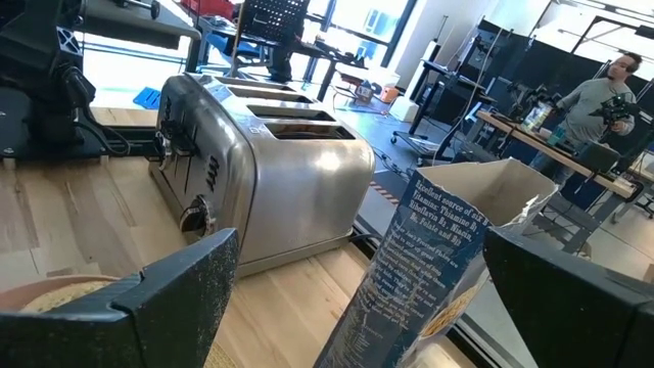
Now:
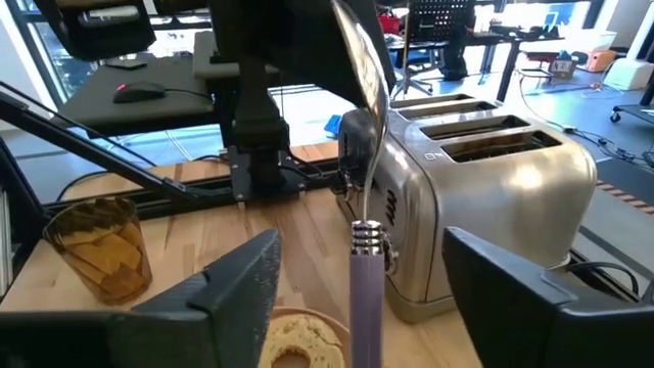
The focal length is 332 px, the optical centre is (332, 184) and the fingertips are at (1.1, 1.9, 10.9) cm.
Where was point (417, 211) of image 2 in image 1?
[238, 177]
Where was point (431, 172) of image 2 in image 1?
[255, 143]
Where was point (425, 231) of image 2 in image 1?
[243, 197]
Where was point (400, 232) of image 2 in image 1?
[219, 198]
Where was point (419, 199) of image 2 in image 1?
[241, 167]
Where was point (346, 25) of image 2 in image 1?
out of view
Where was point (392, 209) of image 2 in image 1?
[214, 175]
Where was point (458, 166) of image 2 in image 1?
[278, 142]
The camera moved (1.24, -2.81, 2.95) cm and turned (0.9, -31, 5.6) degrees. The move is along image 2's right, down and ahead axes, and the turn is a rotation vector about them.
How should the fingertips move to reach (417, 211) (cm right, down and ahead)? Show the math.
Same point in image 1: (238, 177)
Lens distortion: small
With the camera's turn undone = (238, 177) rotated by (-0.9, 31, -5.6) degrees = (422, 183)
Parallax in y = 183 − 211 = -28 px
Pixels from centre = 183 − 184 = -1 px
Depth = (focal length × move down − pixels from centre × move ahead) / parallax = (332 × (-2.81) − (-1) × 2.95) / (-28) = (-932.92 − (-2.95)) / (-28) = -929.97 / (-28) = 33.2 cm
Right of the camera = (x − centre x) × depth / focal length = (417 − 332) × 33.2 / 332 = 8.5 cm
Down from the camera = (y − centre y) × depth / focal length = (211 − 184) × 33.2 / 332 = 2.7 cm
From the fingertips = (right, down, depth) − fingertips = (8.5, 2.7, 33.2) − (1.1, 1.9, 10.9) = (7.4, 0.8, 22.3) cm
Between the fingers? no
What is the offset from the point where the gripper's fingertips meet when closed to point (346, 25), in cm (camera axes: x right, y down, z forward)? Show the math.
Same point in image 1: out of view, so can't triangulate
Depth ≈ 10.3 cm
Right of the camera = (x − centre x) × depth / focal length = (346 − 332) × 10.3 / 332 = 0.4 cm
Down from the camera = (y − centre y) × depth / focal length = (25 − 184) × 10.3 / 332 = -4.9 cm
From the fingertips = (right, down, depth) − fingertips = (0.4, -4.9, 10.3) − (1.1, 1.9, 10.9) = (-0.7, -6.8, -0.6) cm
Between the fingers? no
